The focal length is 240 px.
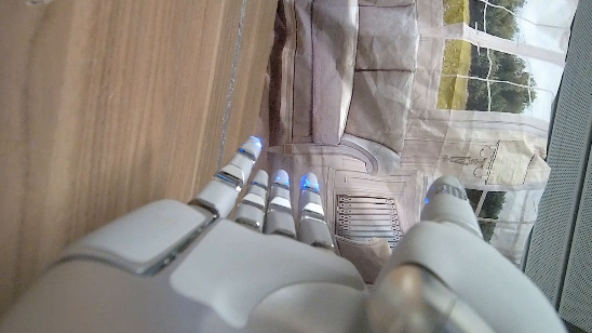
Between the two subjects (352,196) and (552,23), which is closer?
(352,196)

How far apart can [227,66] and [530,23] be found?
831mm

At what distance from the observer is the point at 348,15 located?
24.45 inches

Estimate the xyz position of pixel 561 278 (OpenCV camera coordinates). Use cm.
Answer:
(135.3, 52.8, 114.6)

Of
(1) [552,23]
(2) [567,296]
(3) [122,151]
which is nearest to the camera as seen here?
(3) [122,151]

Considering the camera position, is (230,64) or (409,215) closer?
(230,64)

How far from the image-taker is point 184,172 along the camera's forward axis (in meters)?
0.28

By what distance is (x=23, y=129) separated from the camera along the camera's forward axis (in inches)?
4.51

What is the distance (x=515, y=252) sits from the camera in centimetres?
65.9

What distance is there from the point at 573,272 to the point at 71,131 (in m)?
1.84

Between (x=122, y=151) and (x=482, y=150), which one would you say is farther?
(x=482, y=150)

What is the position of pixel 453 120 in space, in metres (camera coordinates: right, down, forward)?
(0.389, -0.104, 0.585)

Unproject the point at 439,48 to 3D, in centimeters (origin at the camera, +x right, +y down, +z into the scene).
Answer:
(34.4, -26.1, 57.7)

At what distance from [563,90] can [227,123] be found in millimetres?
1673

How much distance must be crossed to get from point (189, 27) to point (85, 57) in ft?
0.40

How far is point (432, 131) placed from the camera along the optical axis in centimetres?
60.1

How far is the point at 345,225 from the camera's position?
587 mm

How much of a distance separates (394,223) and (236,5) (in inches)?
21.58

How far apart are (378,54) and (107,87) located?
589 millimetres

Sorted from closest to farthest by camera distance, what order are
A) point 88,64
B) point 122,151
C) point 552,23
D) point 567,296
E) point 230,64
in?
point 88,64 < point 122,151 < point 230,64 < point 552,23 < point 567,296

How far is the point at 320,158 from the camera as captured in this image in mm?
590

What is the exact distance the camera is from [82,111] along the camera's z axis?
142mm

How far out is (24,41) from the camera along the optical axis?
4.37 inches
